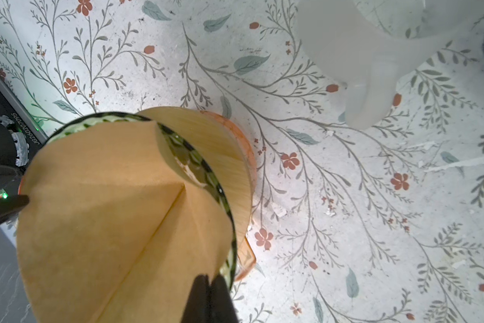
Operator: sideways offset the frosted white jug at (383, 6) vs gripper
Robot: Just about 137 mm right.
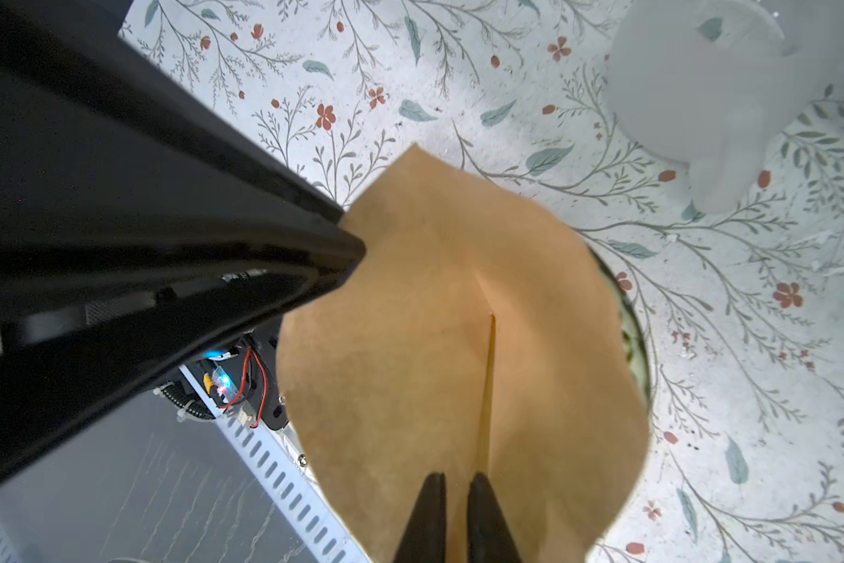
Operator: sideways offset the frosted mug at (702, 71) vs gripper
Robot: Just about 105 mm right.
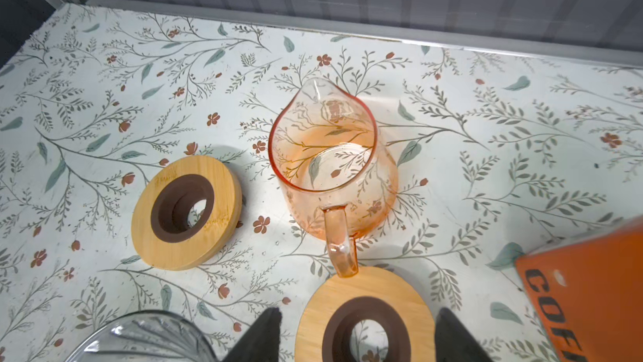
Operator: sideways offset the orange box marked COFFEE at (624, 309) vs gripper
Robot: Just about 128 mm right.
